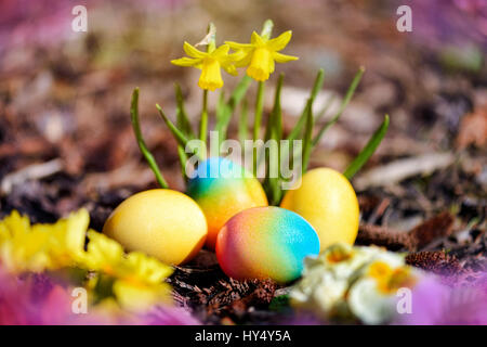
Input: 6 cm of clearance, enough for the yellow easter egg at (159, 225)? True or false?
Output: true
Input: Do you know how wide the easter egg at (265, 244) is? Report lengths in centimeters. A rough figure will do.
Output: about 4 cm
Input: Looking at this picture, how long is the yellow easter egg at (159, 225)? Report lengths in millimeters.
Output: about 56 mm
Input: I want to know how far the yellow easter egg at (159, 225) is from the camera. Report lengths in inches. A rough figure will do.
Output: about 18 in
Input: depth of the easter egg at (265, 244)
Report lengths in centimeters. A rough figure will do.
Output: about 44 cm
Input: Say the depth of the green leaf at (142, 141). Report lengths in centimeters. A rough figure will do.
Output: about 51 cm
